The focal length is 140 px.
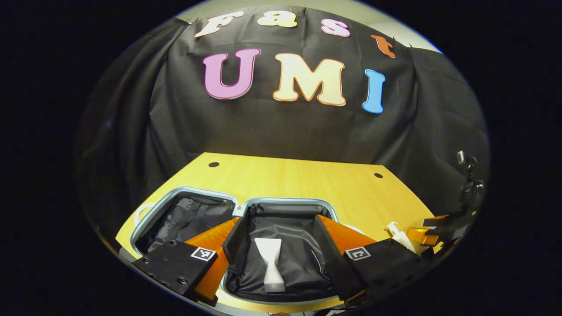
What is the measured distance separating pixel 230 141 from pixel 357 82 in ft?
2.445

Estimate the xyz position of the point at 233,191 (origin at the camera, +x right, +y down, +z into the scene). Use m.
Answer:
(-0.162, 0.117, 0.448)

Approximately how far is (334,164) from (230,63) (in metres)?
0.762

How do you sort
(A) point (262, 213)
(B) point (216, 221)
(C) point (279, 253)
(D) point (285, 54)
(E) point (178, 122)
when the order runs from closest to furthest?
(C) point (279, 253) → (B) point (216, 221) → (A) point (262, 213) → (D) point (285, 54) → (E) point (178, 122)

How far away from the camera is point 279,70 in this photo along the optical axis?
1.607 ft

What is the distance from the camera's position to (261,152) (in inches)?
28.61

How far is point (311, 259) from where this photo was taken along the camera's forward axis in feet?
0.700

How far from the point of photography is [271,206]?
32.2 cm

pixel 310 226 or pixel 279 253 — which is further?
pixel 310 226

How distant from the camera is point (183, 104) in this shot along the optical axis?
0.574 metres

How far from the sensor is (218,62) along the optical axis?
0.450m

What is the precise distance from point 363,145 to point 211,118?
83.8 centimetres

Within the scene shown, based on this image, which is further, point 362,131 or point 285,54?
point 362,131

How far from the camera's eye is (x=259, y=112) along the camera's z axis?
0.607 meters

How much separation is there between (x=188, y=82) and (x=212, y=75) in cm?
15.6

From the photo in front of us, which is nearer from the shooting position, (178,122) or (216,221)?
(216,221)

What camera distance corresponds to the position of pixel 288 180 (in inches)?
21.03

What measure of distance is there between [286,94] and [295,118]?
0.440 feet

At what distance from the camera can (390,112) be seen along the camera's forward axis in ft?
1.914

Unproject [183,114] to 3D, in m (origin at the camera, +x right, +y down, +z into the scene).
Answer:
(-0.543, -0.292, 0.608)

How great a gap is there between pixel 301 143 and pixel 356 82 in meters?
0.466

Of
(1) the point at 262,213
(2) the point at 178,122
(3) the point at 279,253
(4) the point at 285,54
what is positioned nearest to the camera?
(3) the point at 279,253

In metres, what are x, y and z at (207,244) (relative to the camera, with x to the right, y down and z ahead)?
(-0.053, 0.069, 0.074)
